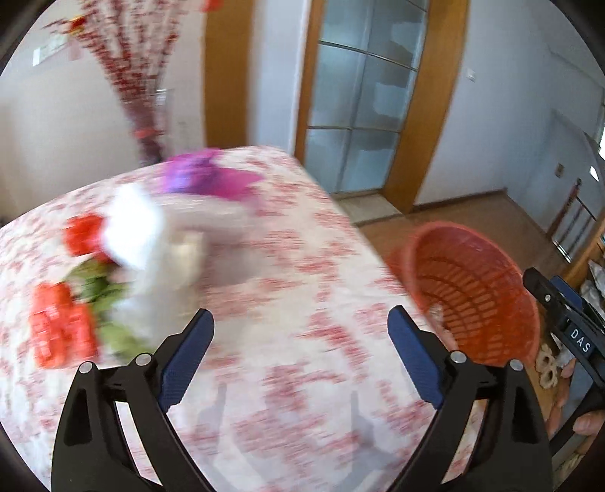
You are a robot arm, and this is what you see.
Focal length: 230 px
What distance separates the floral tablecloth located at (302, 295) from the purple wrapper located at (204, 178)? Reply in plain English. Answer: It comes to 14.2 centimetres.
Please estimate how far the white bag located at (151, 245) lies from the spot at (125, 199). Reply in plain English. Answer: Estimated: 4.3 centimetres.
camera to the floral tablecloth located at (302, 295) longer than camera to the white bag located at (151, 245)? Answer: Yes
Report the depth value at the purple wrapper located at (204, 178). Reply in plain English. Answer: Depth: 19.3 centimetres.
is the camera less than 20 centimetres away from the spot at (144, 153) Answer: No
